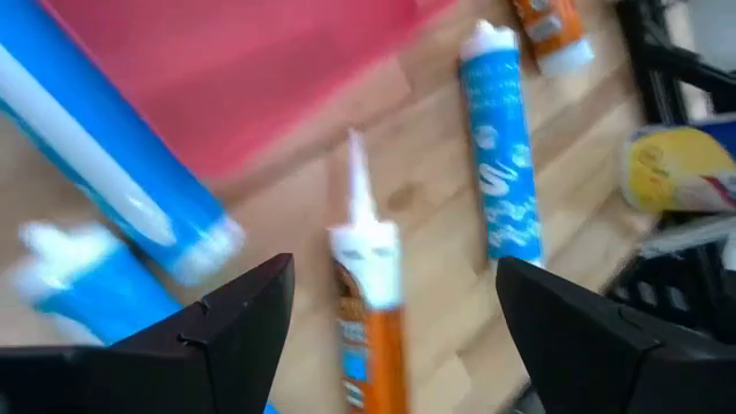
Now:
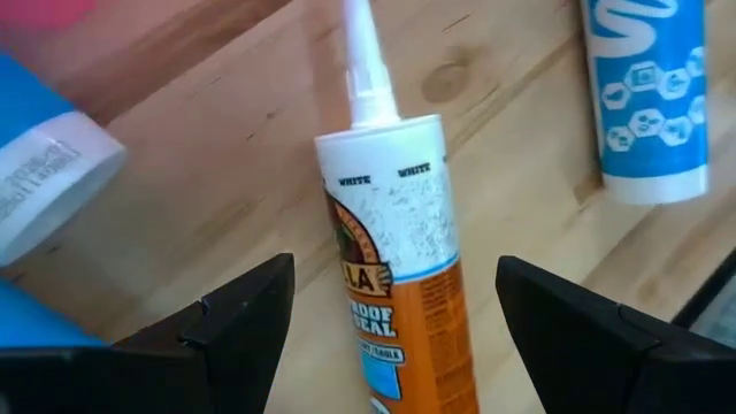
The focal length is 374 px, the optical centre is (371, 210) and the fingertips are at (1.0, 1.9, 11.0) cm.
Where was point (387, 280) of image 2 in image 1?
[365, 310]
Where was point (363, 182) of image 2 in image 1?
[353, 253]
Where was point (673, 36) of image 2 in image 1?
[516, 189]
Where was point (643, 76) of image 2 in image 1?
[503, 207]
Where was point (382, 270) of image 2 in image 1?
[362, 304]
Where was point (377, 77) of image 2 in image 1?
[364, 199]
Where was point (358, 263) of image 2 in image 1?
[348, 299]
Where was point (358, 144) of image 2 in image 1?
[352, 234]
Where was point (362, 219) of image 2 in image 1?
[352, 273]
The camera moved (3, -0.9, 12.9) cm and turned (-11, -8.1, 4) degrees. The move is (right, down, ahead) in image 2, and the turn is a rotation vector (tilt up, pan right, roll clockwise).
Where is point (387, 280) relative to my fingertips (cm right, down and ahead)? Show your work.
Same point in image 1: (365, 310)
Lens distortion: small
Corrected for the turn = (365, 310) rotated by (11, 8.1, -4) degrees = (422, 235)
Shift in y = 235 - 280 = -45 px
Pixels from centre = 235 - 210 = 25 px
Depth = (focal length * move down - pixels from centre * move ahead) / shift = (374 * (-0.9) - 25 * 12.9) / (-45) = (-336.6 - 322.5) / (-45) = -659.1 / (-45) = 14.6 cm
Right of the camera = (x - centre x) * depth / focal length = (387 - 371) * 14.6 / 374 = 0.6 cm
Down from the camera = (y - centre y) * depth / focal length = (280 - 210) * 14.6 / 374 = 2.7 cm
From the fingertips = (right, down, depth) - fingertips = (0.6, 2.7, 14.6) - (1.0, 1.9, 11.0) = (-0.4, 0.8, 3.6) cm
Is that point where the fingertips would close? no
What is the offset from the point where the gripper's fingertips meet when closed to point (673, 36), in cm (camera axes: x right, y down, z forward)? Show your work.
Same point in image 1: (516, 189)
Lens distortion: small
Corrected for the turn = (516, 189) rotated by (11, 8.1, -4) degrees = (583, 98)
Shift in x = 583 - 673 = -90 px
Pixels from centre = 583 - 371 = 212 px
Depth = (focal length * move right - pixels from centre * move ahead) / shift = (374 * 3 - 212 * 12.9) / (-90) = (1122 - 2734.8) / (-90) = -1612.8 / (-90) = 17.9 cm
Right of the camera ~ 14.7 cm
Down from the camera ~ -8.5 cm
From the fingertips = (right, down, depth) - fingertips = (14.7, -8.5, 17.9) - (1.0, 1.9, 11.0) = (13.7, -10.4, 6.9) cm
Is that point where the fingertips would close? no
